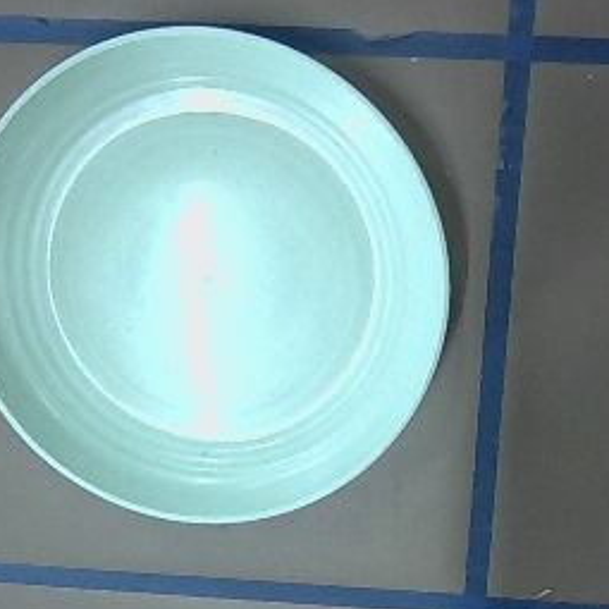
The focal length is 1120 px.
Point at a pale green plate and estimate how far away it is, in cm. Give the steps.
Pixel: (201, 263)
Endpoints: (22, 96), (380, 454)
Size in pixels = sqrt((380 - 22)**2 + (454 - 96)**2) = 506 px
Real size ~ 19.7 cm
Depth = focal length * real size / size in pixels = 1120 * 19.7 / 506 = 43.6 cm
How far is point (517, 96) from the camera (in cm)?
43.5
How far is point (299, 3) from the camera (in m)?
0.432
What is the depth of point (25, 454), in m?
0.492
